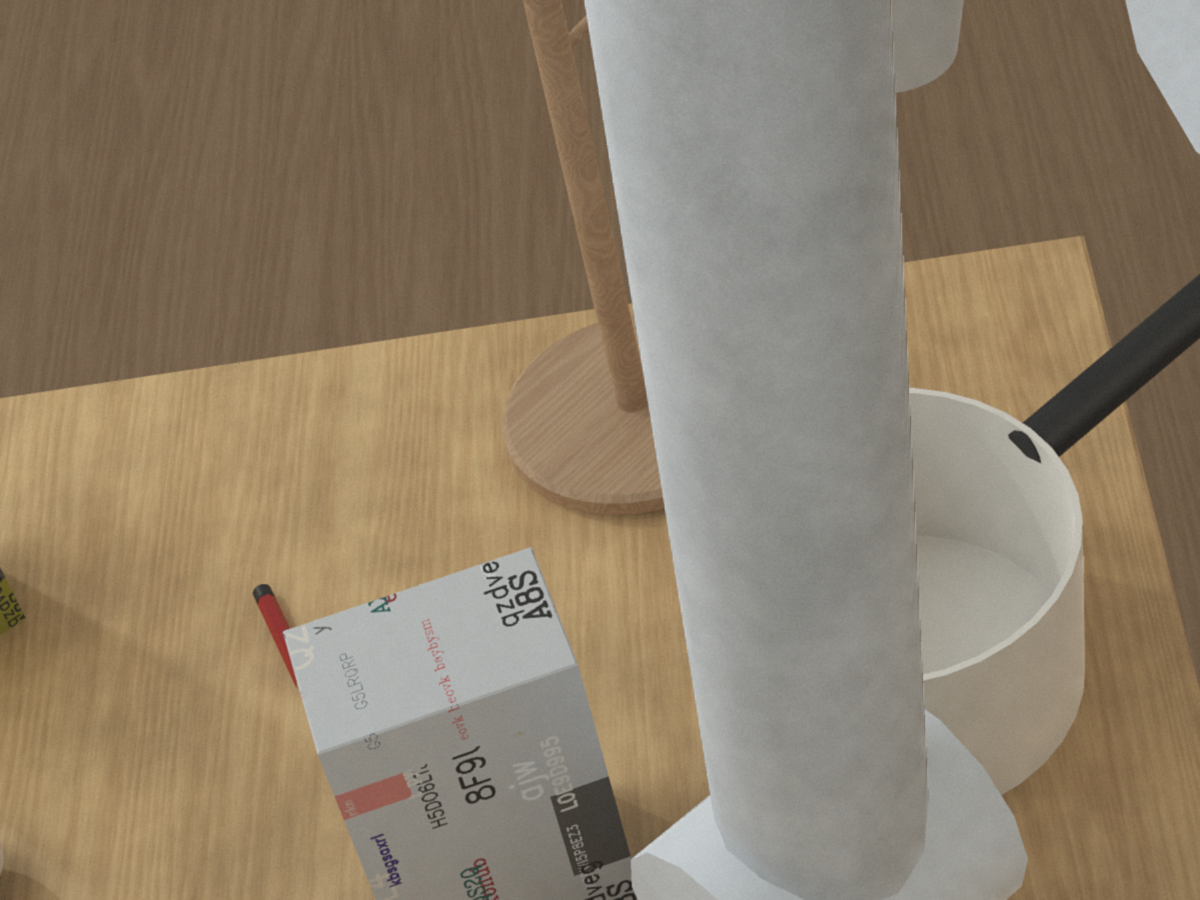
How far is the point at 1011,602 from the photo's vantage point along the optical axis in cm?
117.1

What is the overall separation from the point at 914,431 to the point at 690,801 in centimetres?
19.3

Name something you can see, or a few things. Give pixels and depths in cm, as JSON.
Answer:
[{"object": "box", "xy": [463, 741], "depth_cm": 99.3}]

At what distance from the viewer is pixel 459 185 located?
249.1 cm

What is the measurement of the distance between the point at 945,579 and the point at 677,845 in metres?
0.290

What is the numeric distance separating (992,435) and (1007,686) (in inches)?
5.22

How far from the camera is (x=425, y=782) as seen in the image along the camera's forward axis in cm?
100.2

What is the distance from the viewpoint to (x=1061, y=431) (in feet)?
3.665

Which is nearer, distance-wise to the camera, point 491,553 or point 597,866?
point 597,866

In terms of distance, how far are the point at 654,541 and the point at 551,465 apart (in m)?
0.067

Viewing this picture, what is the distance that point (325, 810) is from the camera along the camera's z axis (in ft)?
3.804

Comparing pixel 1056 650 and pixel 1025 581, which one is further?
pixel 1025 581

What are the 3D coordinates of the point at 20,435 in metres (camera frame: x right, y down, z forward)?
(-0.306, -0.008, 1.371)

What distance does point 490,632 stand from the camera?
1.002 m

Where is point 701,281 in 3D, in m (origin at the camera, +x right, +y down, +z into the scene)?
(0.027, -0.045, 0.693)

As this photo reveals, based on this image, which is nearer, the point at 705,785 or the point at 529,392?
the point at 705,785

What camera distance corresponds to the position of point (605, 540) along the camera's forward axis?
124.6cm

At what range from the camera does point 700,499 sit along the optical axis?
30.25 inches
